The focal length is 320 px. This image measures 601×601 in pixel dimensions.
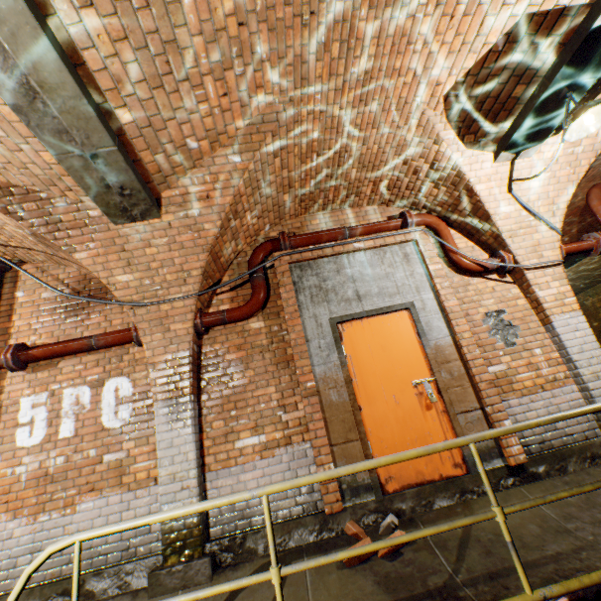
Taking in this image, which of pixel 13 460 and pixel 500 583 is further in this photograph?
pixel 13 460

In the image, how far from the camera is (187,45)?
2603 mm

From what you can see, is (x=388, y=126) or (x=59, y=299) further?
(x=59, y=299)

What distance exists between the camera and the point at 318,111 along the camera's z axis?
140 inches

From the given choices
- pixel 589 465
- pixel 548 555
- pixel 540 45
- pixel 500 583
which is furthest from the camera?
pixel 589 465

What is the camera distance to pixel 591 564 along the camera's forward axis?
8.30 feet

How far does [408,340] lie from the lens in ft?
14.4

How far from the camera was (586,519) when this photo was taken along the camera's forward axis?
3.08 m

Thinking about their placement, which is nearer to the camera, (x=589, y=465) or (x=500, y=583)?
(x=500, y=583)

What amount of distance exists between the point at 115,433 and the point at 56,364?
1.31 m

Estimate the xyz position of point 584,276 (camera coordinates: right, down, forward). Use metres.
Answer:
(11.13, -0.96, 12.35)

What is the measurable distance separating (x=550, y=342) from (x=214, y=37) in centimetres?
538

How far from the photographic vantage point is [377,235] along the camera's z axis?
484cm

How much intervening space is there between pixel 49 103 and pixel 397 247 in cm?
431

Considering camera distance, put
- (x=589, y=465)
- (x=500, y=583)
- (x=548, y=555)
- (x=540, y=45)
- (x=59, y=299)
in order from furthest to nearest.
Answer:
1. (x=59, y=299)
2. (x=589, y=465)
3. (x=540, y=45)
4. (x=548, y=555)
5. (x=500, y=583)

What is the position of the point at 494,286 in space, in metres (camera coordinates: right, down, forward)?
(2.93, -0.22, 4.77)

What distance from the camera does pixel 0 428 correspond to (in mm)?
3985

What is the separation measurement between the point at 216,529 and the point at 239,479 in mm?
530

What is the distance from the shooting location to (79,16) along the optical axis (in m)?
2.19

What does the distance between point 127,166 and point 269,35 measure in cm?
180

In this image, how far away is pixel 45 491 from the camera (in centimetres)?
373

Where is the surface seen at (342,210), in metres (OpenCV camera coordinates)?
(0.71, -1.51, 5.28)

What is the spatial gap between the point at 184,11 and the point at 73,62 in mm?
932
